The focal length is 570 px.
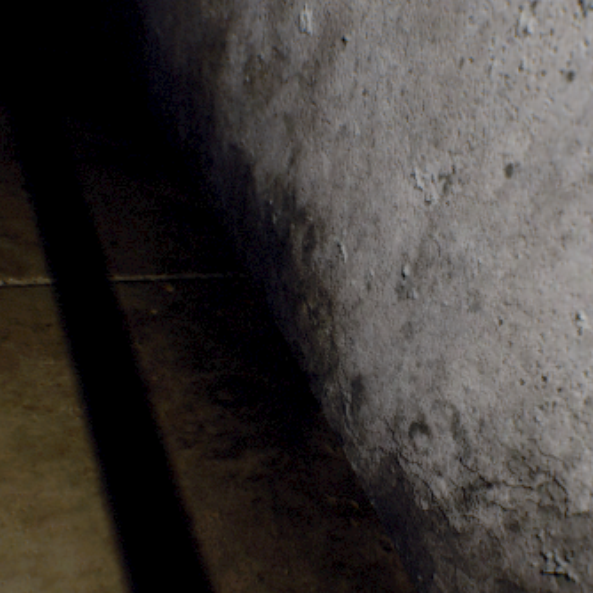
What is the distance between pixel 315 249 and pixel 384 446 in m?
0.48

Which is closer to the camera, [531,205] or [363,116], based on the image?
[531,205]

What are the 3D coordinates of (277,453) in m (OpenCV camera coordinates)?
(-0.04, 0.35, 1.22)

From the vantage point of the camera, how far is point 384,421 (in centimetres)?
113

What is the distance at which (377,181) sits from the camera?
1105mm

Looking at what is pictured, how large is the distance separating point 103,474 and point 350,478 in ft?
1.65

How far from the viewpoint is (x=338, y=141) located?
122 cm

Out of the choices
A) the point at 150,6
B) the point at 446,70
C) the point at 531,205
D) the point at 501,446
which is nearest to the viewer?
the point at 531,205

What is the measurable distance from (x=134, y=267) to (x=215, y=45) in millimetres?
666

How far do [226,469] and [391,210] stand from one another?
0.62m

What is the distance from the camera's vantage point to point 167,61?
2007mm

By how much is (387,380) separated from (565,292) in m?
0.45

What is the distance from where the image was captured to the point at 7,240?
1496mm

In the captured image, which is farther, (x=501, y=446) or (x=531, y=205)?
(x=501, y=446)

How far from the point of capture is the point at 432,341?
98 cm

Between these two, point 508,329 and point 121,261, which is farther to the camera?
point 121,261

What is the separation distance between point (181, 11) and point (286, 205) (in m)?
0.82

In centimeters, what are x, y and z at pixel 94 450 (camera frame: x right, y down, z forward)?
(-38, 30, 112)

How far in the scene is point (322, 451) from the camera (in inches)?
49.6

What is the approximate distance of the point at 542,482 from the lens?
0.78 metres

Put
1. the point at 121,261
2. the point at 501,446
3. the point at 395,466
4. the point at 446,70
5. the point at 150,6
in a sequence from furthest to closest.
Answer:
1. the point at 150,6
2. the point at 121,261
3. the point at 395,466
4. the point at 446,70
5. the point at 501,446

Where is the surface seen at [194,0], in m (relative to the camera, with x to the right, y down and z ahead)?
(-0.28, -0.84, 1.77)

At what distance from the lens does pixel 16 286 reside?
139 cm
